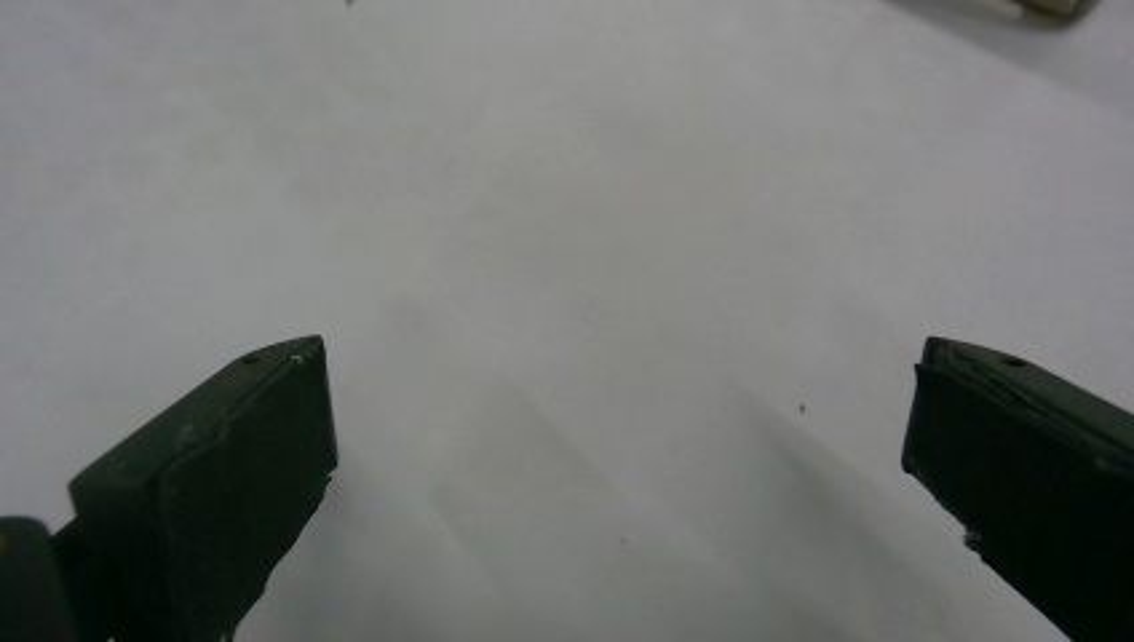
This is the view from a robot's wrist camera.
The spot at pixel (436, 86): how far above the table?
0.0 centimetres.
